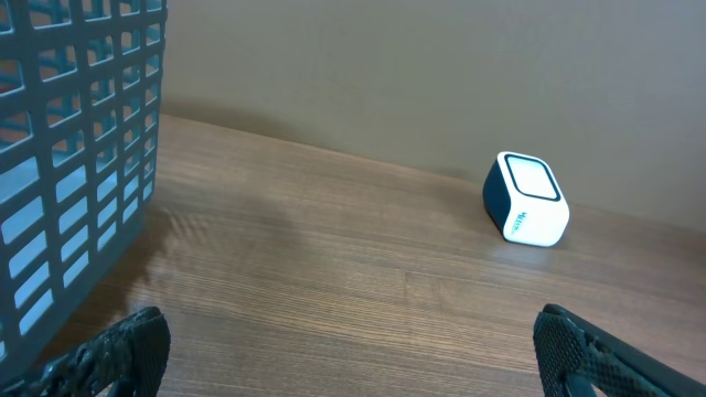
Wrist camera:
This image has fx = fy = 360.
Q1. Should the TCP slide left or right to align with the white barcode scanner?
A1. Right.

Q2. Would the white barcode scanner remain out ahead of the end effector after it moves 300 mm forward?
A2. Yes.

